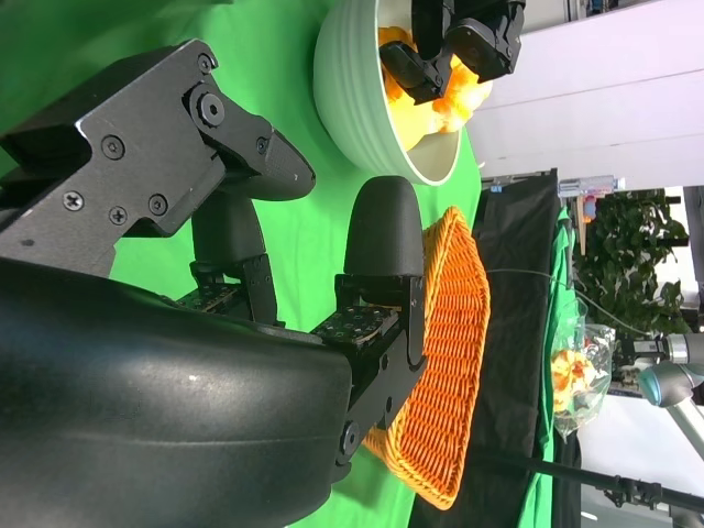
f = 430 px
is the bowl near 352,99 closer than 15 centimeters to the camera nope
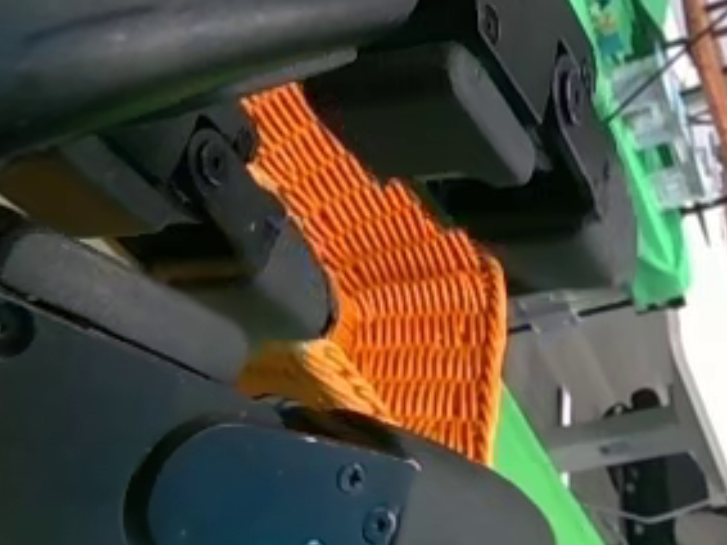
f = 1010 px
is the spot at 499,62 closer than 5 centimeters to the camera nope
